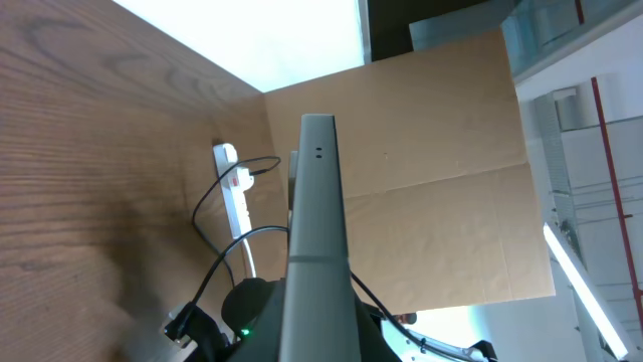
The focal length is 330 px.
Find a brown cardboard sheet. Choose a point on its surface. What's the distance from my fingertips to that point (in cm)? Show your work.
Where the fingertips would meet: at (320, 297), depth: about 9.5 cm
Brown cardboard sheet: at (447, 242), depth: about 100.1 cm
Forward = object depth - fingertip depth = 100.1 - 9.5 = 90.6 cm
Right of the fingertips: about 38.0 cm
Down from the fingertips: about 15.5 cm
Straight-line distance = sqrt(forward^2 + right^2 + down^2) = sqrt(90.6^2 + 38.0^2 + 15.5^2) = 99.5 cm
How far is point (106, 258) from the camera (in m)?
0.386
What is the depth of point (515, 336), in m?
3.301
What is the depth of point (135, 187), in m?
0.455
